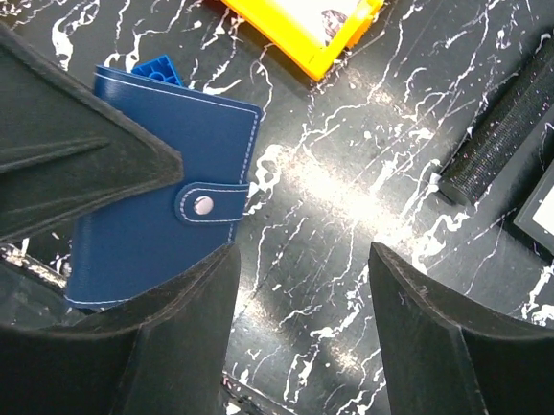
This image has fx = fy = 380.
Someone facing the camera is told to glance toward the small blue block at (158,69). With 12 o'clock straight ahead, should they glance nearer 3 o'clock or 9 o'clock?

3 o'clock

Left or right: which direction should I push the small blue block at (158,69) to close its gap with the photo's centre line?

right

